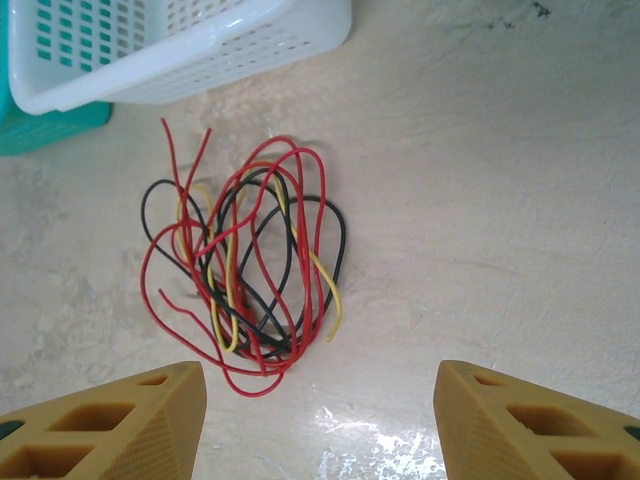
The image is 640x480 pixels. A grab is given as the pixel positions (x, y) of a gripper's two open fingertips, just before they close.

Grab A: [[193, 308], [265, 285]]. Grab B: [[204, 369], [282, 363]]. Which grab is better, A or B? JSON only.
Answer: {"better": "A", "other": "finger_hits_object"}

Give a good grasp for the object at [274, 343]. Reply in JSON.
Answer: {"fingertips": [[263, 281], [297, 275]]}

